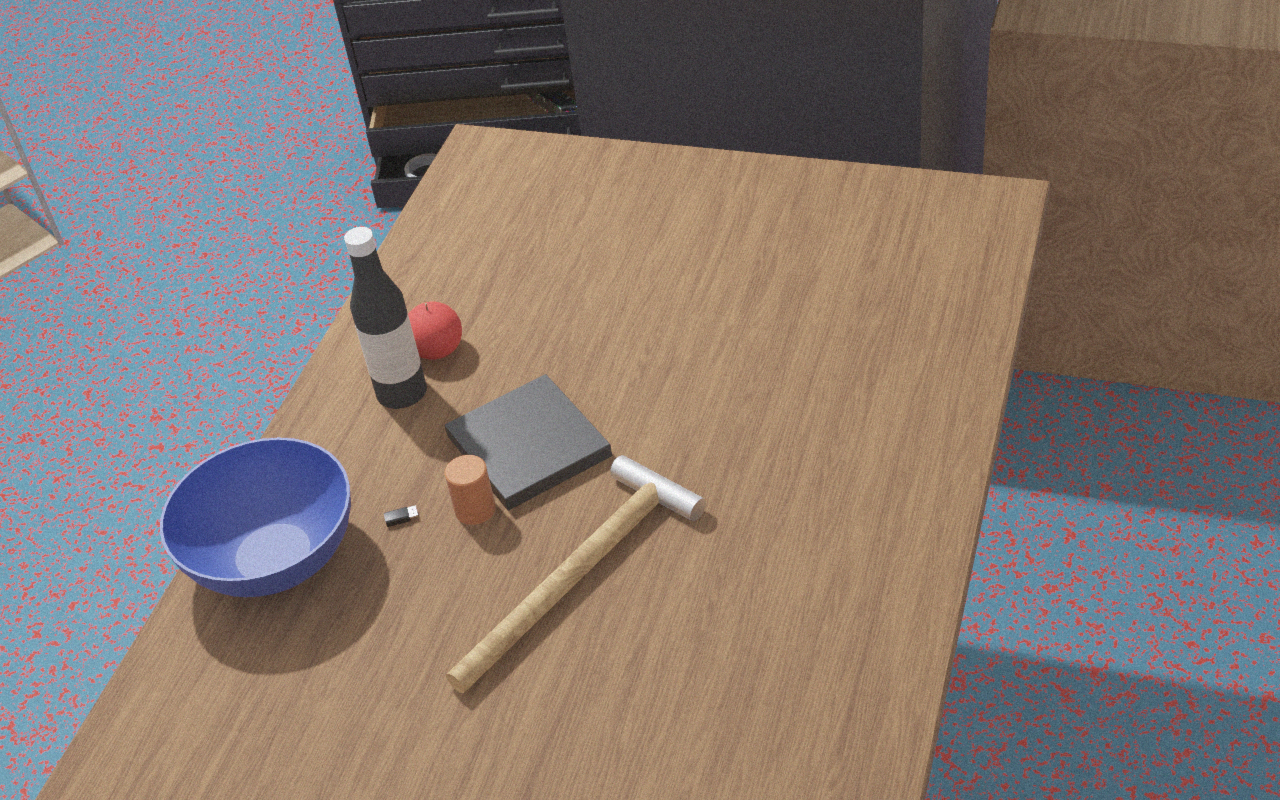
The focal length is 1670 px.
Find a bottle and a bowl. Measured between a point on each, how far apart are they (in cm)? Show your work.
Bottle: pixel (383, 326), depth ~ 183.6 cm
Bowl: pixel (257, 516), depth ~ 181.2 cm
Gap across the image ~ 24.6 cm
Depth gap = 183.6 - 181.2 = 2.4 cm
Straight-line distance = sqrt(gap across the image**2 + depth gap**2) = sqrt(24.6**2 + 2.4**2) = 24.7 cm
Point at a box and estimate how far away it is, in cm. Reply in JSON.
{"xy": [529, 440], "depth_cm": 183.6}
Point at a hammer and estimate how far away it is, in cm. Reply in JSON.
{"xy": [579, 564], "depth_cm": 169.8}
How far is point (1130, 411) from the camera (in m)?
2.954
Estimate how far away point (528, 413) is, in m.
1.867
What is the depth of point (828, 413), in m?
1.848
